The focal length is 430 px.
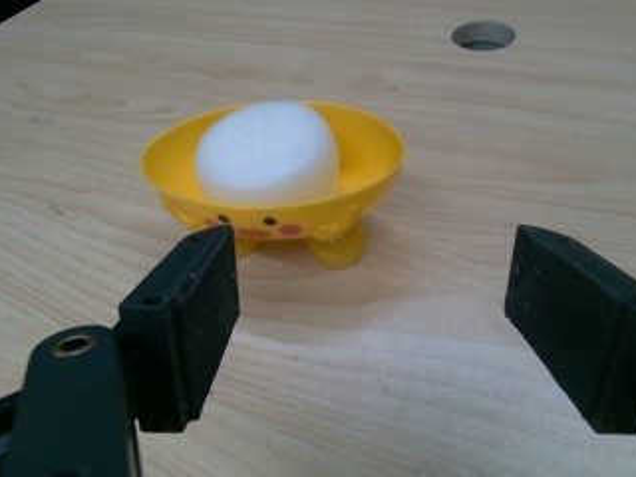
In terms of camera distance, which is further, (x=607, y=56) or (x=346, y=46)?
(x=346, y=46)

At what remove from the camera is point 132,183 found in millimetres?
292

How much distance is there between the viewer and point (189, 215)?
200mm

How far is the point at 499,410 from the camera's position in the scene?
16.6 cm

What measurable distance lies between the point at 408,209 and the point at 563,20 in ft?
0.793

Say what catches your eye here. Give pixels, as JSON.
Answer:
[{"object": "yellow bowl", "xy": [368, 183]}]

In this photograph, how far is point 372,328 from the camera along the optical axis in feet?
0.645

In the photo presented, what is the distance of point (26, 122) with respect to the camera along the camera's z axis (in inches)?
14.47

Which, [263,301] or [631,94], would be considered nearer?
[263,301]

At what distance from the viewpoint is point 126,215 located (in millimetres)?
273

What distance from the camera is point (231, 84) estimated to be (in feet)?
1.159

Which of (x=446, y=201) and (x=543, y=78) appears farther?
(x=543, y=78)

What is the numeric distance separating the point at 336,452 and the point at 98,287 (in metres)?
0.157

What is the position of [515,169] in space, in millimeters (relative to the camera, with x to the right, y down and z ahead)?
(115, -40, 245)

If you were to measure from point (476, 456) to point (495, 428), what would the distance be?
0.044 ft

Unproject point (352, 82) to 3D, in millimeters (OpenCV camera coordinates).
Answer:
(27, -119, 329)

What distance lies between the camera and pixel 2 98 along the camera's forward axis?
401 mm

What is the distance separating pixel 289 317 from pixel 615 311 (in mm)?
155
